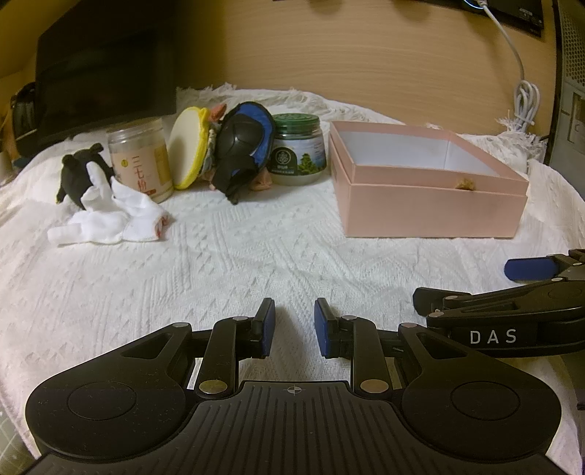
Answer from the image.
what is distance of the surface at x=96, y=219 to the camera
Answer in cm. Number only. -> 23.5
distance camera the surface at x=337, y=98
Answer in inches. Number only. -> 16.9
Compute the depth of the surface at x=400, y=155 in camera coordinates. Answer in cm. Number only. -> 37.7
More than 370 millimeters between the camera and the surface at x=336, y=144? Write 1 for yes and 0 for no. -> 0
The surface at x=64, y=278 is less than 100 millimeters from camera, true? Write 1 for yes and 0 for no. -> 0
